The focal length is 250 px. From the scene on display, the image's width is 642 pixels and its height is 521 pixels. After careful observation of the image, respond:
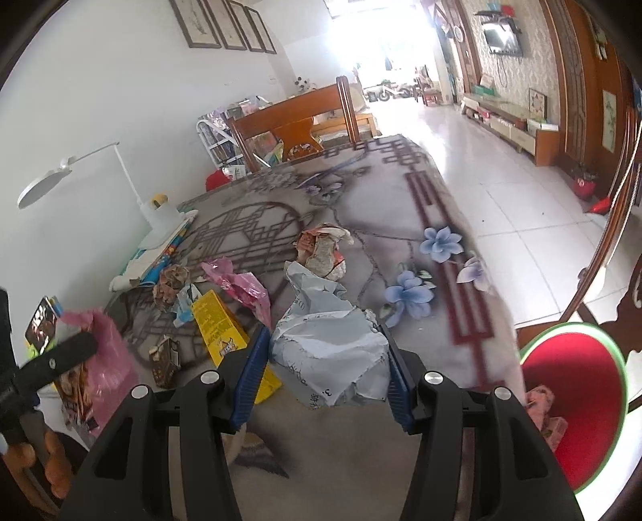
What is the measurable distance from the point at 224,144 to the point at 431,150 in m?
2.027

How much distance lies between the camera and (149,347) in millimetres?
334

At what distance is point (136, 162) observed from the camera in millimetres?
677

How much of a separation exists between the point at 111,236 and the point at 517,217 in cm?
204.2

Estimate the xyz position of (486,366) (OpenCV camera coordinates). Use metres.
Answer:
(0.145, 0.084, 0.169)

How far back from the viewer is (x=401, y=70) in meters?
3.487

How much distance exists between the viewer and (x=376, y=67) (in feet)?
11.476

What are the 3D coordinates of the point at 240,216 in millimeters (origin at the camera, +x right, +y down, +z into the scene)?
(-186, -125, 540)

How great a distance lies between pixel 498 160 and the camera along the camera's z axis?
169.0 centimetres

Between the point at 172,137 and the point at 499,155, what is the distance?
8.574 feet

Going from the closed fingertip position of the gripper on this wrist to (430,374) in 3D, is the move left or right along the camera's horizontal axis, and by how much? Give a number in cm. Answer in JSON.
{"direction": "right", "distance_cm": 3.7}

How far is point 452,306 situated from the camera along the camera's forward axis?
0.223 m

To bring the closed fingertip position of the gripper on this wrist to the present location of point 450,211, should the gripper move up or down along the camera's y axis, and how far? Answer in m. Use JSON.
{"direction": "up", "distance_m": 0.123}

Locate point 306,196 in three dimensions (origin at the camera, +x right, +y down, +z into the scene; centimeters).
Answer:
(-3.1, -15.2, 49.2)

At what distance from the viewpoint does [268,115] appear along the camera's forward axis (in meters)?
0.669

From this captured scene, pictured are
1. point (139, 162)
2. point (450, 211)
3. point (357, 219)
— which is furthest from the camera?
point (139, 162)

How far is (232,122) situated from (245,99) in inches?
40.68

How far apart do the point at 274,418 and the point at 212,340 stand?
0.097m

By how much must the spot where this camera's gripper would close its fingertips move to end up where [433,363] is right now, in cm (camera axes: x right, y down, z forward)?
(9.8, 4.6, 6.3)

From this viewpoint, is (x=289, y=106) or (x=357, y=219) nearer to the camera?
(x=357, y=219)

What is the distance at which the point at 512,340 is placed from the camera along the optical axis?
0.175 meters

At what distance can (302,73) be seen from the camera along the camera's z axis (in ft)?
8.799

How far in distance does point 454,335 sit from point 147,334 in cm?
47.8

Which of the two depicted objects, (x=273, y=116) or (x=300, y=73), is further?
(x=300, y=73)

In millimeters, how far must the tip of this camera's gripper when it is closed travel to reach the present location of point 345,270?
187

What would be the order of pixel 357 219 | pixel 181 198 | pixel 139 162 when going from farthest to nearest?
pixel 181 198 → pixel 139 162 → pixel 357 219

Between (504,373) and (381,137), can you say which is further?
(381,137)
